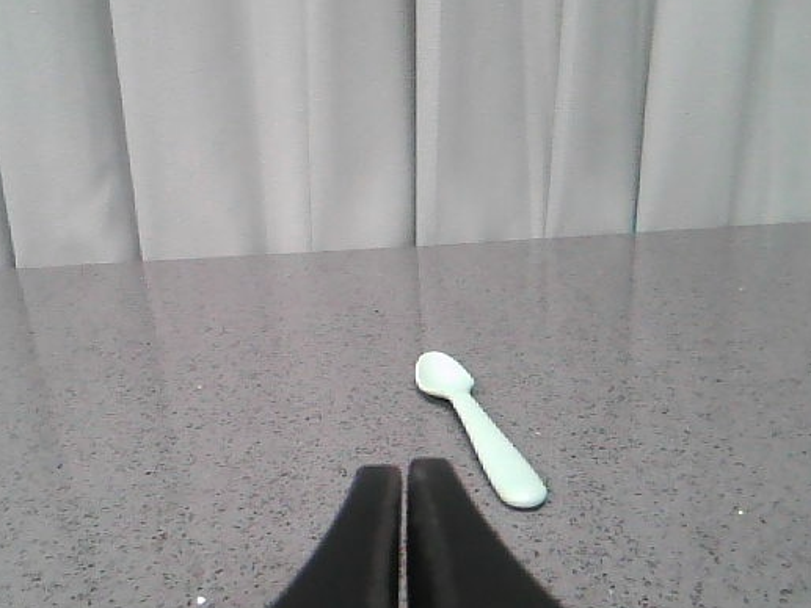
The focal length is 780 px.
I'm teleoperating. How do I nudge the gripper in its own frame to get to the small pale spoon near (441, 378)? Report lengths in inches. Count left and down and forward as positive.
-1.2, 5.1, 12.4
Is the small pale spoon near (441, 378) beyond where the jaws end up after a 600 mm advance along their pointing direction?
No
